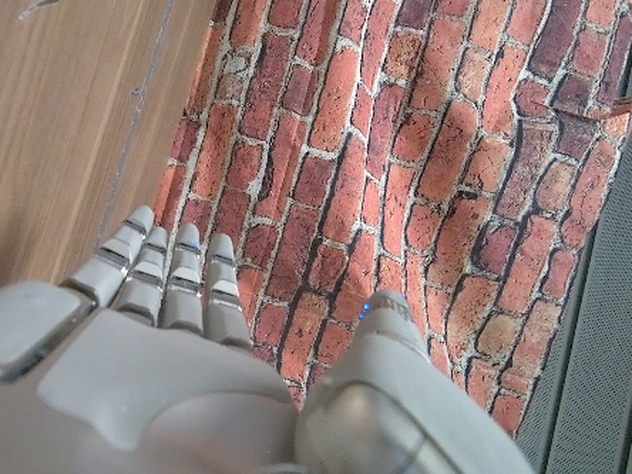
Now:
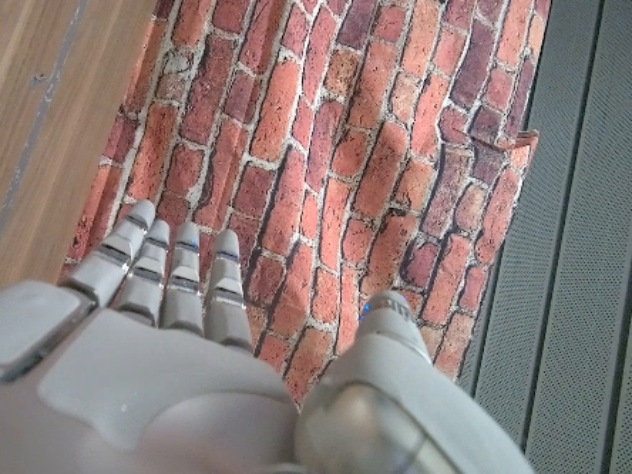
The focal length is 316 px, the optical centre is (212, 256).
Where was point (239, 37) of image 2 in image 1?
[296, 32]
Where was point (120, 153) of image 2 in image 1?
[184, 153]
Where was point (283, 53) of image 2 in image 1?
[341, 42]
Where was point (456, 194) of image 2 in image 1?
[536, 172]
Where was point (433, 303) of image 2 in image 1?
[511, 291]
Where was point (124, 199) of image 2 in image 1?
[189, 196]
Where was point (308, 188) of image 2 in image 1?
[368, 175]
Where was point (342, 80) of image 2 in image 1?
[403, 63]
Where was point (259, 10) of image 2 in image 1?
[315, 3]
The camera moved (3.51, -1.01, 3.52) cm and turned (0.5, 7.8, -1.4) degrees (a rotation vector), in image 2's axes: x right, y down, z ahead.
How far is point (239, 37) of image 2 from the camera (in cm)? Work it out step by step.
In image 1: (296, 32)
Lens distortion: small, but non-square pixels can throw off triangulation
Depth by eye ≈ 59.4 cm
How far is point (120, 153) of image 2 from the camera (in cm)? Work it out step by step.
In image 1: (184, 153)
Lens distortion: small, but non-square pixels can throw off triangulation
Depth by eye ≈ 60.3 cm
